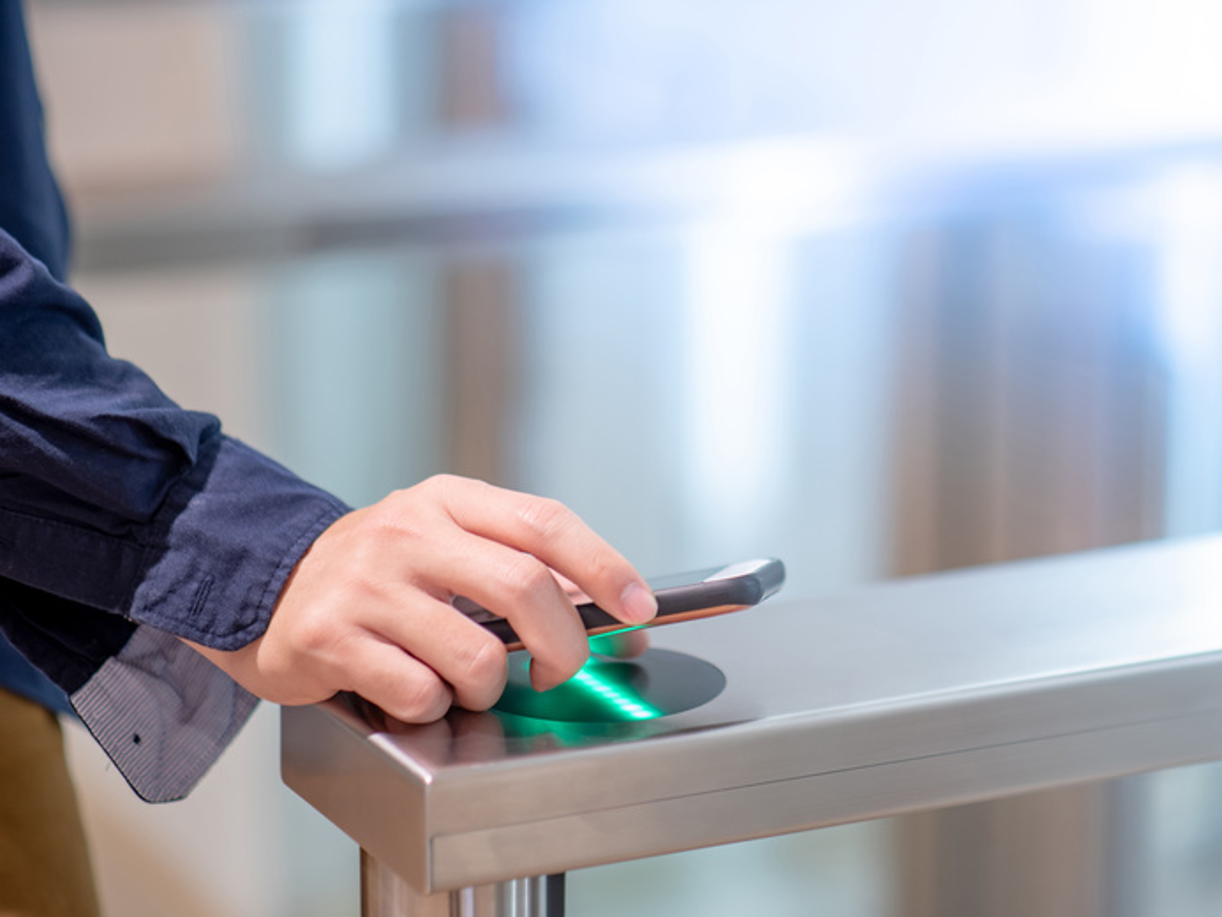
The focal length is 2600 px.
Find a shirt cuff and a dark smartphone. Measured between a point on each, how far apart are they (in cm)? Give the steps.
Shirt cuff: at (230, 547), depth ~ 113.0 cm
Dark smartphone: at (669, 598), depth ~ 102.0 cm
Difference across the image ~ 19.8 cm
Depth difference = 113.0 - 102.0 = 11.0 cm
Total distance = sqrt(difference across the image**2 + depth difference**2) = sqrt(19.8**2 + 11.0**2) = 22.7 cm
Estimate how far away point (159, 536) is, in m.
1.155
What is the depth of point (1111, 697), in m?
1.021
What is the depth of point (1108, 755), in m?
1.023
